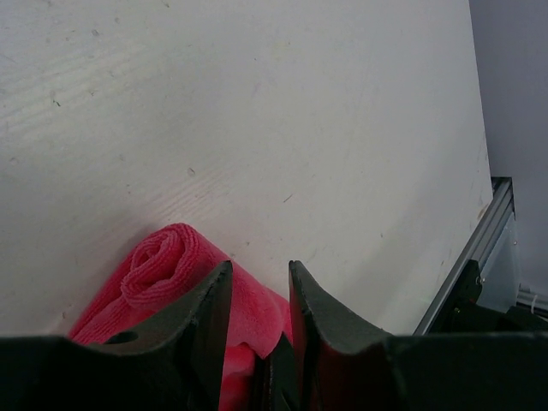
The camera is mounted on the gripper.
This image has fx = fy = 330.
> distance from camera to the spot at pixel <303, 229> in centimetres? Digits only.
27.4
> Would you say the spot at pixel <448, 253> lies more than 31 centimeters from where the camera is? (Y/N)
Y
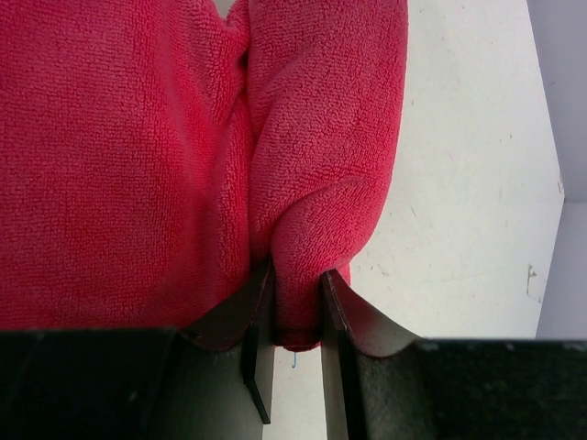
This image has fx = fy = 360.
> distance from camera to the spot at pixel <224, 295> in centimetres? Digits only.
12.9
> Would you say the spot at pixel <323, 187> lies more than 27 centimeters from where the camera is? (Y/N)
N
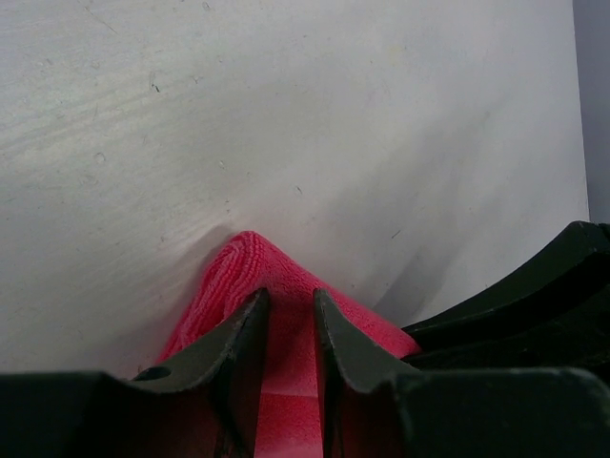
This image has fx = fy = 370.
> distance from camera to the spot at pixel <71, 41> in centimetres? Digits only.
11.7
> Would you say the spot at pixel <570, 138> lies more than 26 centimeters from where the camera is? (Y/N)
Y
